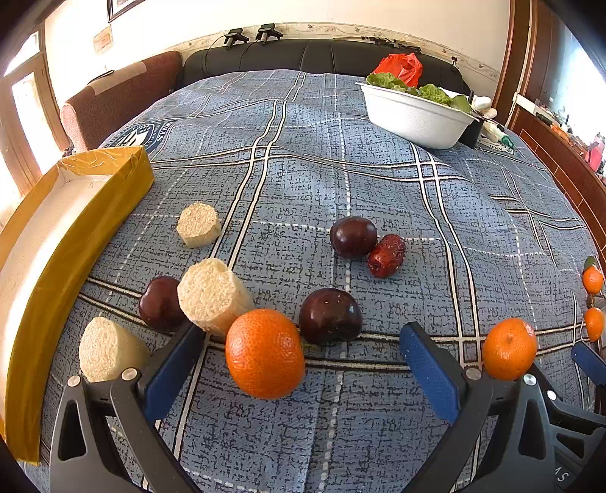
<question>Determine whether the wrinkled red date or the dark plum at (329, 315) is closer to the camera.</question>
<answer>The dark plum.</answer>
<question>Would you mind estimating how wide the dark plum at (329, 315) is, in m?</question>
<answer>~0.03 m.</answer>
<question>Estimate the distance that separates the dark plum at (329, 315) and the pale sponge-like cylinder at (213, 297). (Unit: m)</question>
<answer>~0.05 m.</answer>
